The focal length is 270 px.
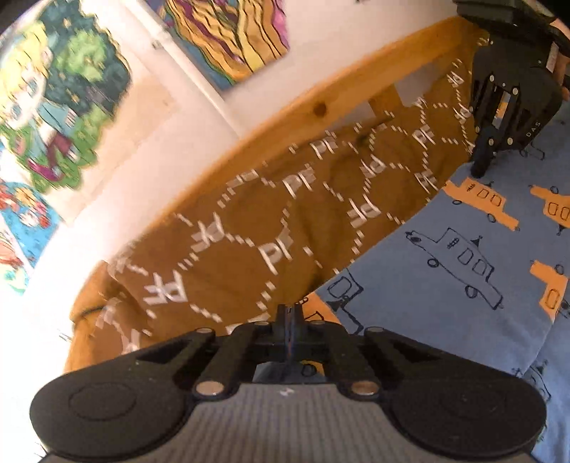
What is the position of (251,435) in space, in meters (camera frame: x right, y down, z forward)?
(-0.008, 0.039, 0.045)

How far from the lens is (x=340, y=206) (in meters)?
0.255

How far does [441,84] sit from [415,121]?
4.63 inches

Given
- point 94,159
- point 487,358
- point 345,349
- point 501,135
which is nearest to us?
point 345,349

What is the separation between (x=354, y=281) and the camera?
0.649 feet

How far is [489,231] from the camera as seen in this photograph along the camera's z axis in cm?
18.4

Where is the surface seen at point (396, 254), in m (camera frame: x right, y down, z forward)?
(0.087, 0.005, 0.202)

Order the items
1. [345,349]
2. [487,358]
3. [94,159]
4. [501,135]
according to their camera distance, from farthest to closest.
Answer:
1. [94,159]
2. [501,135]
3. [487,358]
4. [345,349]

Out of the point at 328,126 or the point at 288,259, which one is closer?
the point at 288,259

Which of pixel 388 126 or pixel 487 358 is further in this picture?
pixel 388 126

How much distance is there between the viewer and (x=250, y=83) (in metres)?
0.352

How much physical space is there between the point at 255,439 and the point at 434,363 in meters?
0.054

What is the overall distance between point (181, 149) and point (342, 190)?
261 millimetres

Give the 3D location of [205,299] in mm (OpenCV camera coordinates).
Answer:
(-64, 40, 196)

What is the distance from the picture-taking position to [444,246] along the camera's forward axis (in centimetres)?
19.3

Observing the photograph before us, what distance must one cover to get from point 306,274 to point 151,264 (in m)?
0.133

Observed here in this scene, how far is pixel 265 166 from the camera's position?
284 mm

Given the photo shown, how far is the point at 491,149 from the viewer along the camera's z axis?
0.654ft

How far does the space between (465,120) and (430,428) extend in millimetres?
400

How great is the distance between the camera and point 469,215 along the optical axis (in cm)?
20.3

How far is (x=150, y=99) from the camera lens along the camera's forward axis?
0.313 meters

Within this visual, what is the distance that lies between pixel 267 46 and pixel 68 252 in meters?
0.495

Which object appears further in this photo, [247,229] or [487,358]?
[247,229]
